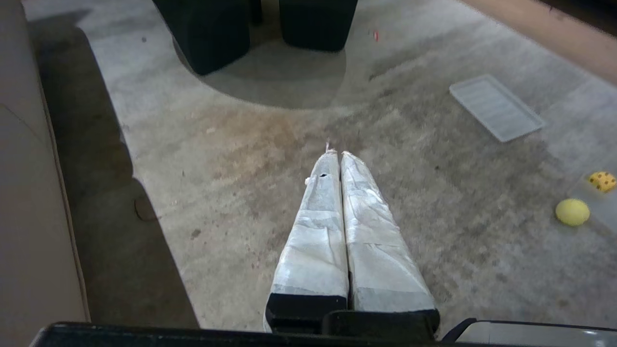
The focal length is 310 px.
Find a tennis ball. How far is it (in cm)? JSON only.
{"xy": [572, 212], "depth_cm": 76.2}
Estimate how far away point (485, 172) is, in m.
0.89
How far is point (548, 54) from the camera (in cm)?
121.3
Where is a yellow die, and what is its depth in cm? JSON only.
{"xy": [603, 180], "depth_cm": 81.2}
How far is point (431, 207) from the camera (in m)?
0.82
